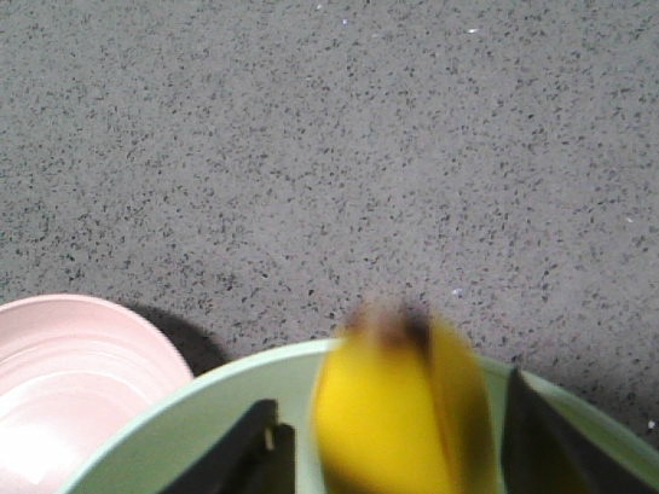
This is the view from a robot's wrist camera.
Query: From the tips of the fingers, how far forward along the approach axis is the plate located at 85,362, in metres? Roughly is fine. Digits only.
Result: 0.15
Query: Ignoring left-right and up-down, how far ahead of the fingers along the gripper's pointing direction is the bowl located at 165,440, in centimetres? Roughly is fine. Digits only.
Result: 4
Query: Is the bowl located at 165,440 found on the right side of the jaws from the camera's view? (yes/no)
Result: no
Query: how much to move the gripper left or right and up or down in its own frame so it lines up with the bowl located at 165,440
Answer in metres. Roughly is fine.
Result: left 0.06 / down 0.03
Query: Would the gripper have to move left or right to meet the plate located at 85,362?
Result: left
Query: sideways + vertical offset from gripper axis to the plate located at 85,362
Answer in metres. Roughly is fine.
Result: left 0.14 / down 0.07
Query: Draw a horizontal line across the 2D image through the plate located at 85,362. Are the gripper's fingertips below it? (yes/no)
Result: yes
